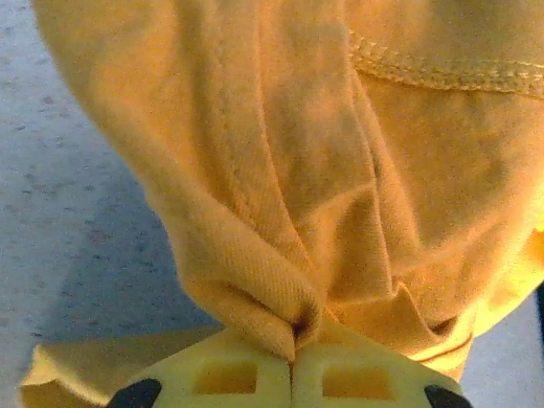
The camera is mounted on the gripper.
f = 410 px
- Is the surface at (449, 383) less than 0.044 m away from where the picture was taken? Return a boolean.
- false
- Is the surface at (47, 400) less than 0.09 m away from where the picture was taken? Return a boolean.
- false
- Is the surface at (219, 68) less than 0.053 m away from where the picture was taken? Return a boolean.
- false
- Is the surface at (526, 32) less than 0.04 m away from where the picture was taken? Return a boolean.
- false
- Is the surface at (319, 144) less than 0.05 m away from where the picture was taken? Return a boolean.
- false
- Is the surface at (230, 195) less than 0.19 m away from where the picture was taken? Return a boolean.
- true
